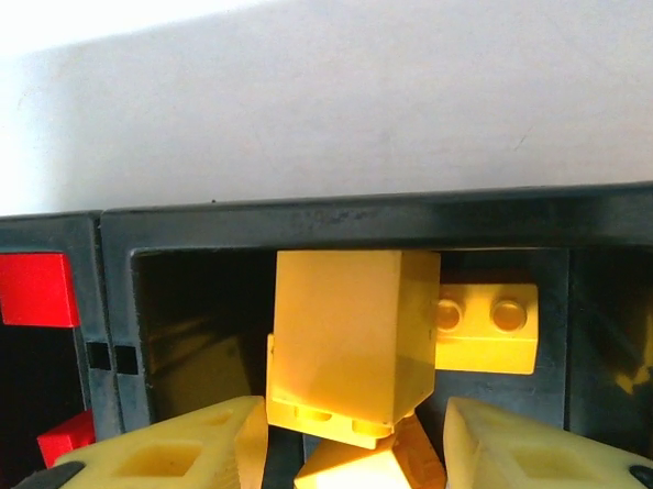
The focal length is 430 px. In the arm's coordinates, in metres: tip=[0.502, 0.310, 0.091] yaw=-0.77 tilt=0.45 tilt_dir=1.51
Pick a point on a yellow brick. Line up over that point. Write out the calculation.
Yellow brick: pixel (352, 341)
Going straight down, the gripper lands at: (360, 411)
Offset right in the image ≈ -0.003 m
Offset up in the image ≈ 0.016 m
Image right, in the arm's axes = (cos(yaw), sin(yaw)) = (cos(-0.77), sin(-0.77)) = (0.718, -0.696)
Image up, in the arm's axes = (-sin(yaw), cos(yaw)) = (0.696, 0.718)
Move = offset right × image right + offset up × image up = -0.003 × (0.718, -0.696) + 0.016 × (0.696, 0.718) = (0.009, 0.014) m
Target = tip + move = (0.502, 0.310) + (0.009, 0.014) = (0.511, 0.324) m
Distance to move = √(0.009² + 0.014²) = 0.017 m
Lined up before the move (within 0.02 m)? 0.017 < 0.02, so yes
